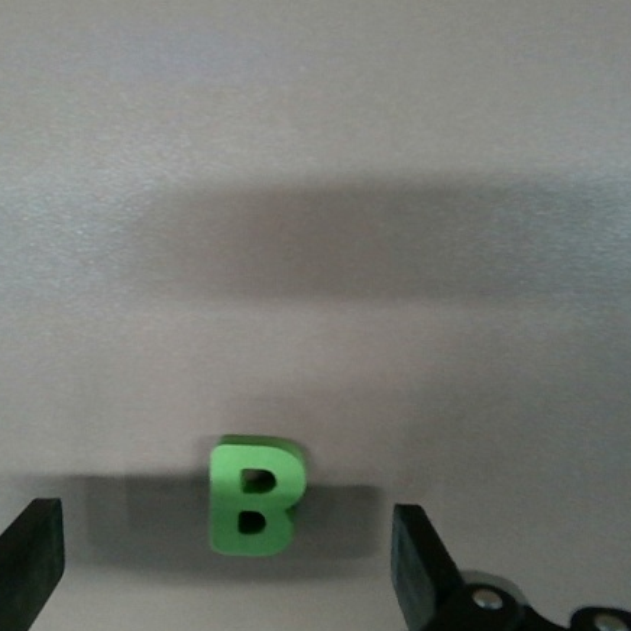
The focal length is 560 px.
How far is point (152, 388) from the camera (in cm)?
15.1
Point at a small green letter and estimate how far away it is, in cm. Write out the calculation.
Position in the image: (256, 472)
Endpoints: (258, 437), (258, 555)
Apparent span = 555 - 437 = 118 px
Real span ~ 3.2 cm
Depth = focal length * real span / apparent span = 560 * 3.2 / 118 = 15.2 cm
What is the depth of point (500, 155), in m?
0.139
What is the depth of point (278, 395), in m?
0.150
